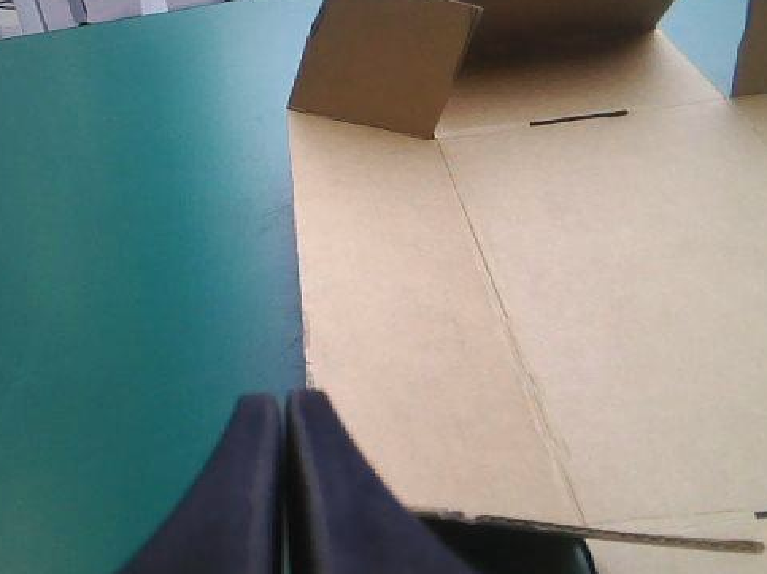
[request] would 10 centimetres of forward travel leave the gripper short of the box near (x=599, y=267)
[reply] Yes.
[request] how far left-right is the box near (x=599, y=267) relative to the hand
[reply] Right by 15.8 centimetres.
